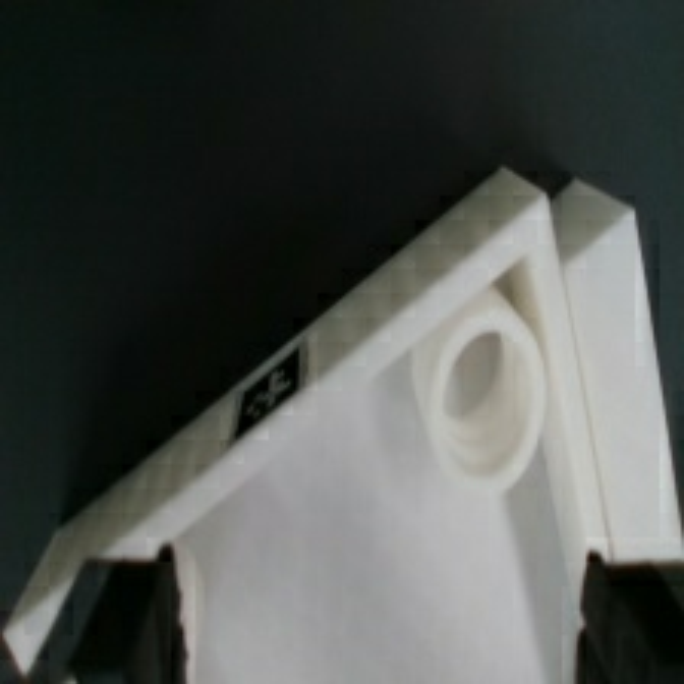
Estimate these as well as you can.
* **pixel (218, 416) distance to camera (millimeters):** 152
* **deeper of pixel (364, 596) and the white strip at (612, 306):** pixel (364, 596)
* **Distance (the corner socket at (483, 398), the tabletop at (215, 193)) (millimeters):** 94
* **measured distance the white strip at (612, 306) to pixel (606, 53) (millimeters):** 47
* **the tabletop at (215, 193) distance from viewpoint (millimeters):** 149
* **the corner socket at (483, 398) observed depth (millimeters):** 161
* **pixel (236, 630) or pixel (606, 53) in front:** pixel (606, 53)
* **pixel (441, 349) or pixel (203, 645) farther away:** pixel (203, 645)
